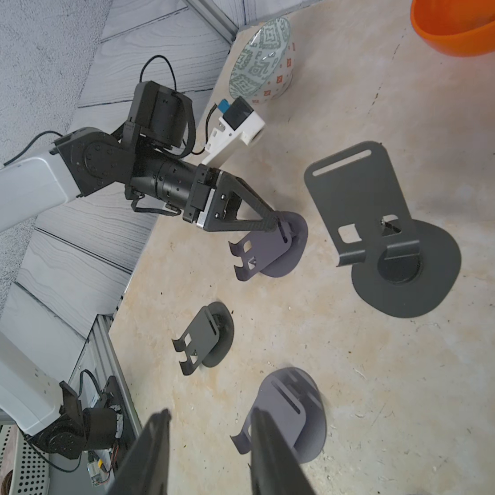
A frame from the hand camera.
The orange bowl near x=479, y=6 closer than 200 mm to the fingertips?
No.
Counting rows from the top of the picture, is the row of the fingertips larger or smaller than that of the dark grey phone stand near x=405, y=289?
Larger.
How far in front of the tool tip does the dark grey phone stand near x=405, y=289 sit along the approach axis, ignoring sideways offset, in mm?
About 156 mm.
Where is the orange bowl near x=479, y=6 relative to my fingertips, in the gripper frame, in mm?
Right 232 mm, up 148 mm, forward 261 mm.
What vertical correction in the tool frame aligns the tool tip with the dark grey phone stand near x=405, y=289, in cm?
Down 5.8 cm.
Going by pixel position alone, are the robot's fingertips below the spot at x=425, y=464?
No.
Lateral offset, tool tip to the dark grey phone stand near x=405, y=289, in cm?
Right 16.7 cm.
